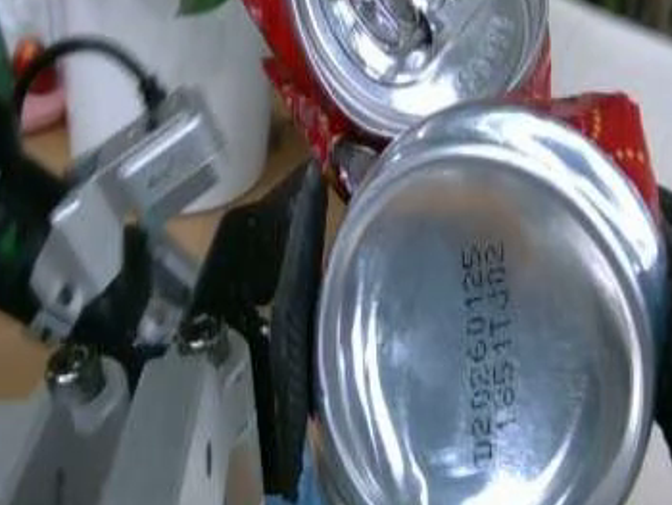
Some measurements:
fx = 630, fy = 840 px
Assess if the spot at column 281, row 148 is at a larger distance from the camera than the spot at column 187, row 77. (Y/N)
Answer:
Y.
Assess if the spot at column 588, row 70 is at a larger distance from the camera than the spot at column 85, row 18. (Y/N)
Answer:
N.
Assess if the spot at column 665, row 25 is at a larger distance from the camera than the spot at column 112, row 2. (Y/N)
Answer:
N.
